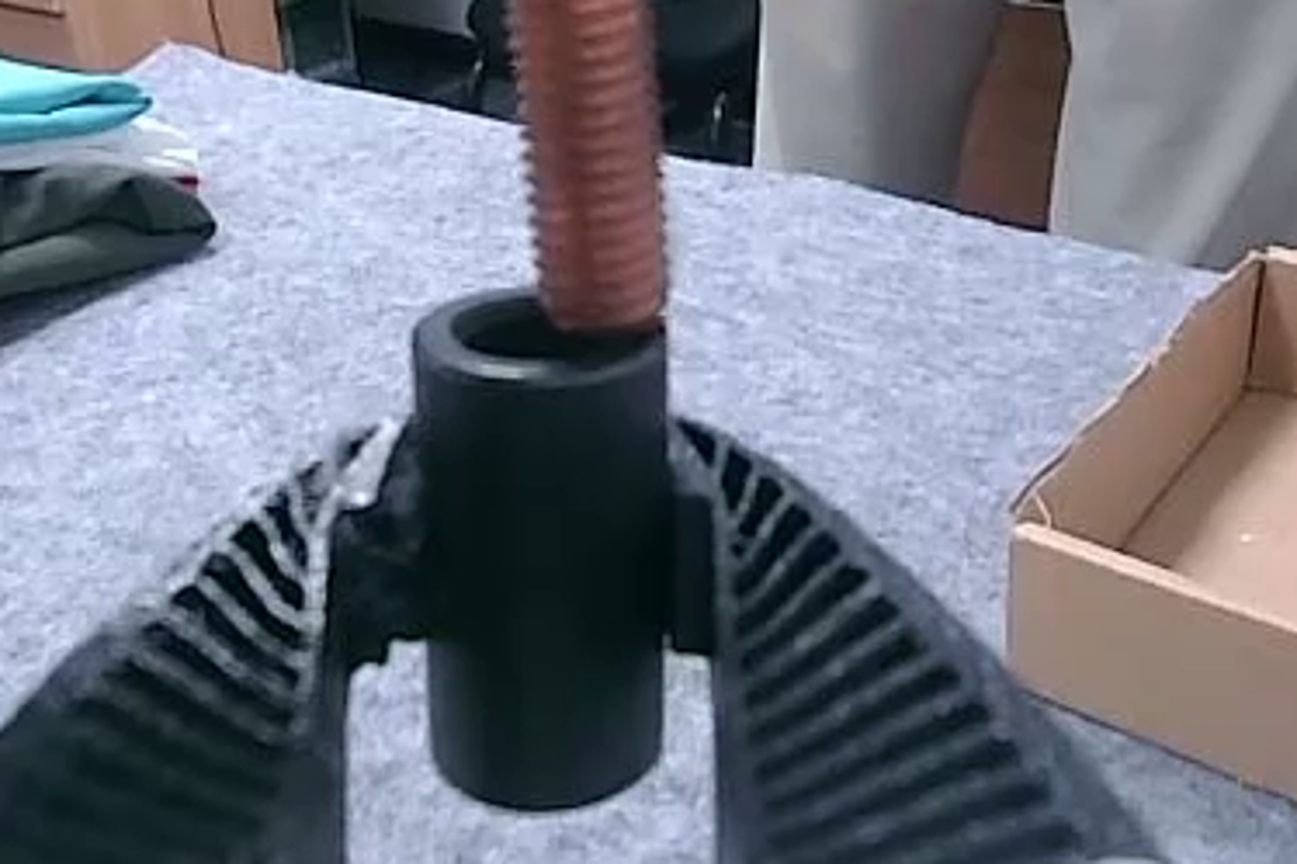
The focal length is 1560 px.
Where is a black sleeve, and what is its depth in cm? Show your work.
Location: (539, 563)
Endpoints: (524, 294), (559, 810)
Size in the image = sqrt((559 - 524)**2 + (810 - 294)**2) = 517 px
Real size ~ 3.9 cm
Depth = focal length * real size / size in the image = 1560 * 3.9 / 517 = 11.8 cm
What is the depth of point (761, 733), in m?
0.09
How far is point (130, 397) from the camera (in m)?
0.47
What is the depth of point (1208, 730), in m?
0.30
